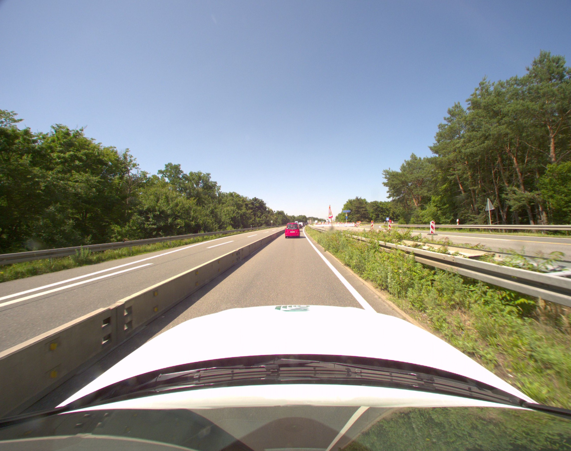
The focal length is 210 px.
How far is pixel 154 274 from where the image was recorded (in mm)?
6631

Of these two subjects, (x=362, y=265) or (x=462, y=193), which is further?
(x=462, y=193)

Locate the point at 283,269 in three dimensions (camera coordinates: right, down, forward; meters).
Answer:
(-0.19, 1.49, 7.14)

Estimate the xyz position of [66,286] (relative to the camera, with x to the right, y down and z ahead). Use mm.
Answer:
(-5699, 1579, 5464)

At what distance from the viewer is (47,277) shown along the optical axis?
21.6 feet

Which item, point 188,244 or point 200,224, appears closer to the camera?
point 188,244

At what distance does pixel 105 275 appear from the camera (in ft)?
22.0

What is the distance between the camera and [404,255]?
5.18 metres

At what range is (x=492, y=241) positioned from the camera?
11.7 metres

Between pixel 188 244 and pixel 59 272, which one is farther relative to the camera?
pixel 188 244

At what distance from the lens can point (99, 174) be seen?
82.8ft

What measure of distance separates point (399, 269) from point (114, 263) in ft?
35.0

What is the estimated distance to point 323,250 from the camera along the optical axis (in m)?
11.9

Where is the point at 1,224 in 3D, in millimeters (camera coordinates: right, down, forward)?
(-19463, 53, 14427)

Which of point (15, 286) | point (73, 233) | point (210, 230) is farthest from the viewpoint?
point (210, 230)

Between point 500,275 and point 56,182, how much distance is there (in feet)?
77.9

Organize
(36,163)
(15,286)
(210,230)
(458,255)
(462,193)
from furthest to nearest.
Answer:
(462,193)
(210,230)
(36,163)
(15,286)
(458,255)

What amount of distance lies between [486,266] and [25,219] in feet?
78.0

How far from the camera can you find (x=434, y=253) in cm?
411

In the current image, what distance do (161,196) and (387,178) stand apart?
1669 inches

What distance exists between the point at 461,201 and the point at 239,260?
110 ft

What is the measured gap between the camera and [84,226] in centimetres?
2178

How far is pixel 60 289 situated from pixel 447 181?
40214 millimetres
